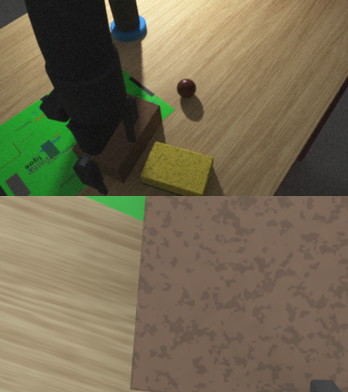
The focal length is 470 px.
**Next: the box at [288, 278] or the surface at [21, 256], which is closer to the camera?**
The box at [288, 278]

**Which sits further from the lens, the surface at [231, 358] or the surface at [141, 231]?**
The surface at [141, 231]

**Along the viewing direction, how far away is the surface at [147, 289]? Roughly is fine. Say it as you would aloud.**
Thirteen centimetres

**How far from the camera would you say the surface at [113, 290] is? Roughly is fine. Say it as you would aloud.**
Nineteen centimetres

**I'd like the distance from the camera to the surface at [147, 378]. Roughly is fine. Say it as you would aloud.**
Fourteen centimetres

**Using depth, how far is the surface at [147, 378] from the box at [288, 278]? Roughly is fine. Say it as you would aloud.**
Five centimetres

